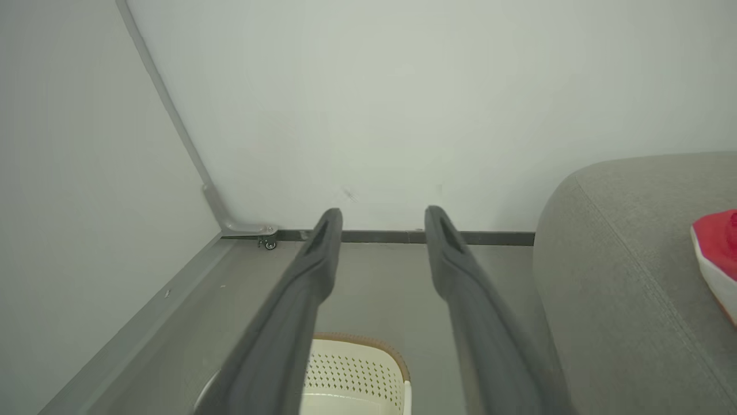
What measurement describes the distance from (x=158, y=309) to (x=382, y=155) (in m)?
0.796

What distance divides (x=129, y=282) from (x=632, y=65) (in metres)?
1.261

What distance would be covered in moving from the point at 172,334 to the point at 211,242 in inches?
13.07

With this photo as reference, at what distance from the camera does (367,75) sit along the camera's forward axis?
2.209ft

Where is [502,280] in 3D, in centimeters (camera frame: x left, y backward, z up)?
(-35.4, -75.9, -13.5)

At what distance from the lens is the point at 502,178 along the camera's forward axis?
0.738m

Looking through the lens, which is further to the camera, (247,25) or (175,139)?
(175,139)

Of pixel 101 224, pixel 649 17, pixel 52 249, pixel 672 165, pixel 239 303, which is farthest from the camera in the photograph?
pixel 239 303

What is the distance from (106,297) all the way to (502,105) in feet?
3.480

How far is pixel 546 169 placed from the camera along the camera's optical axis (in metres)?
0.694

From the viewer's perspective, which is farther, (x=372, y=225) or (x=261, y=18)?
(x=372, y=225)

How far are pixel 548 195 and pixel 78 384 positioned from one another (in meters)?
1.238

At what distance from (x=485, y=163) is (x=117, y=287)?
1004 mm

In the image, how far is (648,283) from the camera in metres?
0.280

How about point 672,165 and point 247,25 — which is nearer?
point 672,165

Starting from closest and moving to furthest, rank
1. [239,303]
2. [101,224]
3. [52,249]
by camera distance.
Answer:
[52,249]
[101,224]
[239,303]

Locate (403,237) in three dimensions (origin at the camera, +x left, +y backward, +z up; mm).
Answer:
(-111, -936, -26)

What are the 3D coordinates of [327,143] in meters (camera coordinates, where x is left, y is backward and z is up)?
(0.120, -0.808, 0.245)

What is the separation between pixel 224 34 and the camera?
27.76 inches

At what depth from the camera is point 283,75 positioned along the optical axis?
2.388 ft

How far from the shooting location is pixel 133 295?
2.479ft

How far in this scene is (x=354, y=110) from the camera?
28.84 inches

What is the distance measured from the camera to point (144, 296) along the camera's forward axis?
2.571 ft
